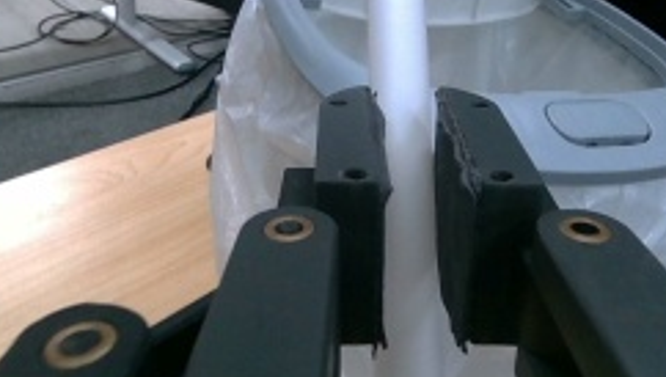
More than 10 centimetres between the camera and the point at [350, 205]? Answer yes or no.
No
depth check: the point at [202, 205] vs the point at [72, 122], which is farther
The point at [72, 122] is deeper.
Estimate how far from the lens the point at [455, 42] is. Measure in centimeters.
33.4 centimetres.
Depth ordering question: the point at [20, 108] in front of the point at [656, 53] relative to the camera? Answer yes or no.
No
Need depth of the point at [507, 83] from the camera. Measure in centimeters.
Roughly 34.2 centimetres.
